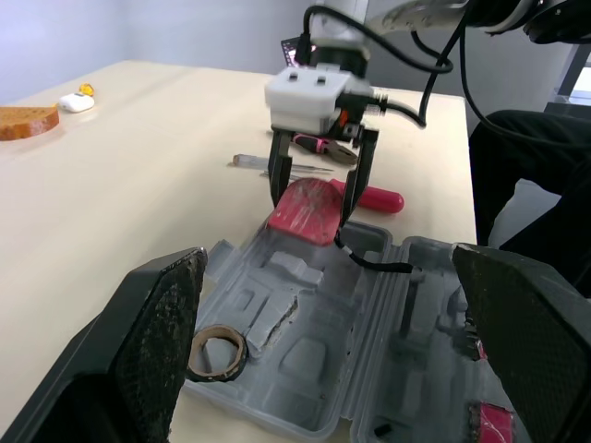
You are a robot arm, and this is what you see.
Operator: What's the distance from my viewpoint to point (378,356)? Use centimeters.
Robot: Its depth is about 23.6cm.
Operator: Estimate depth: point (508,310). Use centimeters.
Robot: Its depth is about 7.7cm.
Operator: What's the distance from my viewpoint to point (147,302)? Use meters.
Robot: Roughly 0.066m.
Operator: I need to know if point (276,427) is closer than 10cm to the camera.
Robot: no
